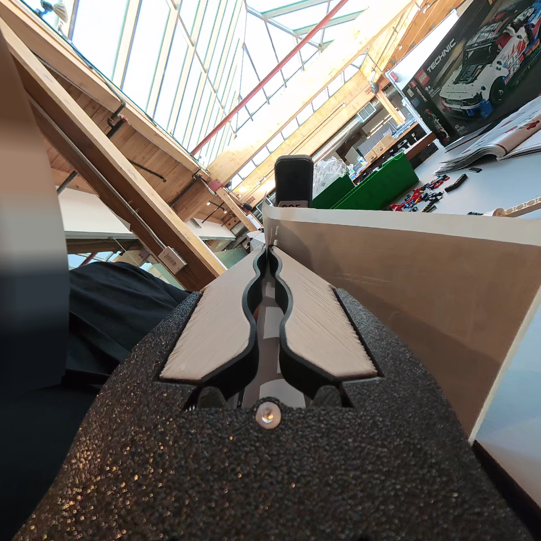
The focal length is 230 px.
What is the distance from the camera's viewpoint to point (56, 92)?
1048mm

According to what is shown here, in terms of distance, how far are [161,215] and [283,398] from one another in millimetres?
1122

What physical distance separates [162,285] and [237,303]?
13.51 inches

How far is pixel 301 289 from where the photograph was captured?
3.85 inches

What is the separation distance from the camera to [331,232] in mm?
126

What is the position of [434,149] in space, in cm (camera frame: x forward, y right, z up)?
(93.5, 67.7, 49.7)

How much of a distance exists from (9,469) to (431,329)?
0.926 feet

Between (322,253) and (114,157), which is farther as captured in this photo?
(114,157)

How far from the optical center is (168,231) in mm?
1082

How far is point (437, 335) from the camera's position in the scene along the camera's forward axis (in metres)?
0.111

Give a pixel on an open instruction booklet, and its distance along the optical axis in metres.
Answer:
(497, 143), 0.379 metres

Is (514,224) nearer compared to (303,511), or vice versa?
(303,511)

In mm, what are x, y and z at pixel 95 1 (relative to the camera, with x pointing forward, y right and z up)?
(2807, -2158, 3326)

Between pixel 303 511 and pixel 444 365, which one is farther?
pixel 444 365

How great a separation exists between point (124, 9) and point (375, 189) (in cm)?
485.8

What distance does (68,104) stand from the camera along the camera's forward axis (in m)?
1.064

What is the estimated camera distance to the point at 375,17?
4963 mm

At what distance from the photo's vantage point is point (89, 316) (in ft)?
0.907
